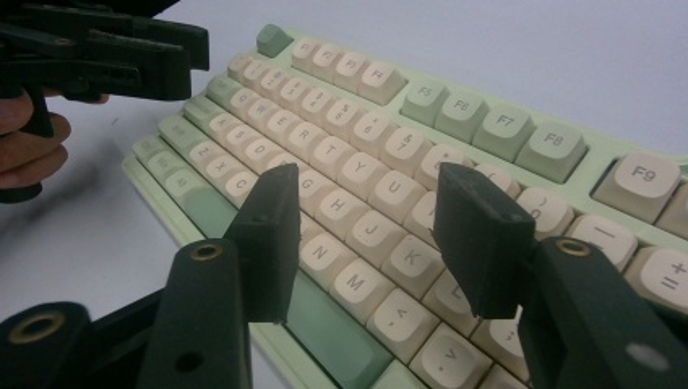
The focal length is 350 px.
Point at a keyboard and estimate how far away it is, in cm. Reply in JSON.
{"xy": [323, 109], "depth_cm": 17.5}
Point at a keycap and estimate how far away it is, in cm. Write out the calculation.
Position in the image: (636, 188)
Edges: (626, 211), (650, 156)
Span in pixels = sqrt((650 - 626)**2 + (211 - 156)**2) = 60 px
Physical span ~ 1.9 cm
Distance = focal length * physical span / span in pixels = 350 * 1.9 / 60 = 11.1 cm
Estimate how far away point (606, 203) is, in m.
0.117
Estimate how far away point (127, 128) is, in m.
0.272
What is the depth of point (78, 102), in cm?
31.4
